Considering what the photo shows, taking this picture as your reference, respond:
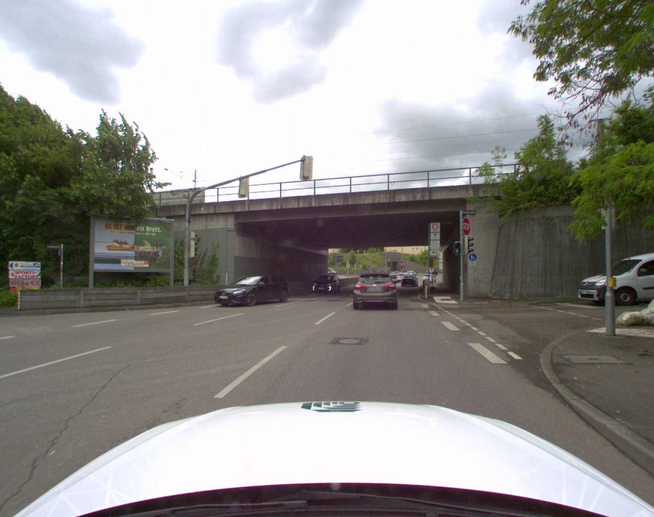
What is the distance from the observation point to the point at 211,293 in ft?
60.5

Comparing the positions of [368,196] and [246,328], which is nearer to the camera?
[246,328]

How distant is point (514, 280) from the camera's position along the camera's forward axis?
17.3 metres

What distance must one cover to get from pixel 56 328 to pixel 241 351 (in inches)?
251

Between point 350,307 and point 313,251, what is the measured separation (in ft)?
84.7

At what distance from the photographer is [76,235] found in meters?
18.1

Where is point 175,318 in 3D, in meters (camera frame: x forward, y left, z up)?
(11.59, 4.95, -1.94)

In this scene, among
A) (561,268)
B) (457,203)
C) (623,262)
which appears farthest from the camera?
(457,203)

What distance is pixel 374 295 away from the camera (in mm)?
13335

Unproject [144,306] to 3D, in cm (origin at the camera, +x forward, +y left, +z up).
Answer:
(1588, 818, -212)

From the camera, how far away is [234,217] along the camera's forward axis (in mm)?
23878

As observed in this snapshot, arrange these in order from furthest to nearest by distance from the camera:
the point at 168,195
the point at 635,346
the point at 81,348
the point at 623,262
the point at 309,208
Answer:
the point at 168,195 > the point at 309,208 > the point at 623,262 > the point at 81,348 > the point at 635,346

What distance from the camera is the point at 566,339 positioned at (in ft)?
24.1

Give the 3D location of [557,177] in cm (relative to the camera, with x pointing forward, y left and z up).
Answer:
(1649, -1059, 368)

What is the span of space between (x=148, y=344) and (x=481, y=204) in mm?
18164

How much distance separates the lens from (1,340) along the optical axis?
26.1ft

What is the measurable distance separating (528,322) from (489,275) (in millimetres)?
10483

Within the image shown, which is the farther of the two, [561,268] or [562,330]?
[561,268]

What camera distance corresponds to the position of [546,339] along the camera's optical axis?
751cm

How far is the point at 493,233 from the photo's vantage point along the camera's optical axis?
19646 millimetres

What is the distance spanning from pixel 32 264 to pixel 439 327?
18.8 m

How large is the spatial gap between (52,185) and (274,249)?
50.1 ft

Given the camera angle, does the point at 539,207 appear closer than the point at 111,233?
Yes
